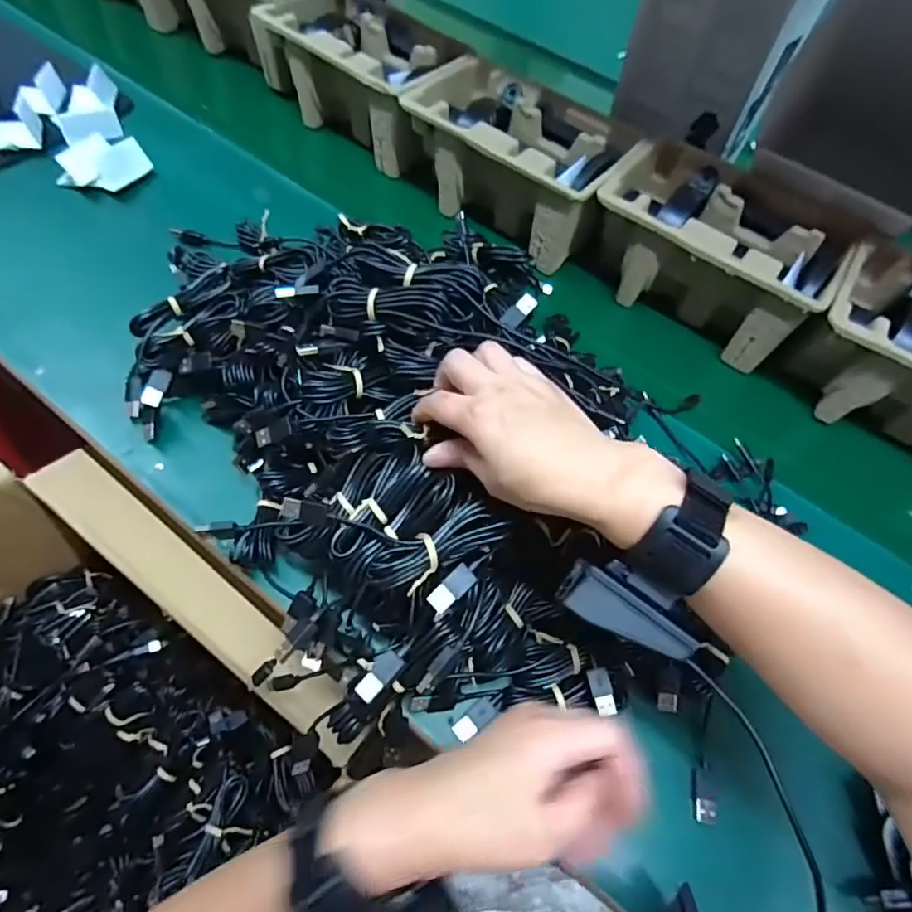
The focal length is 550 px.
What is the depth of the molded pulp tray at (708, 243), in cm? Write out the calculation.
Edge pixels: (598, 188), (802, 323)
Real size ≈ 24.8 cm
Size in pixels = √((802 − 598)² + (323 − 188)²) = 245 px
Depth = focal length × real size / size in pixels = 550 × 24.8 / 245 = 55.7 cm
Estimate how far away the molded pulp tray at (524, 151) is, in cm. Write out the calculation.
Edge pixels: (399, 98), (599, 215)
Real size ≈ 25.4 cm
Size in pixels = √((599 − 399)² + (215 − 98)²) = 232 px
Depth = focal length × real size / size in pixels = 550 × 25.4 / 232 = 60.2 cm
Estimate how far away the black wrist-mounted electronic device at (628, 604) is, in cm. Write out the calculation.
Edge pixels: (571, 569), (695, 652)
Real size ≈ 7.7 cm
Size in pixels = √((695 − 571)² + (652 − 569)²) = 149 px
Depth = focal length × real size / size in pixels = 550 × 7.7 / 149 = 28.4 cm
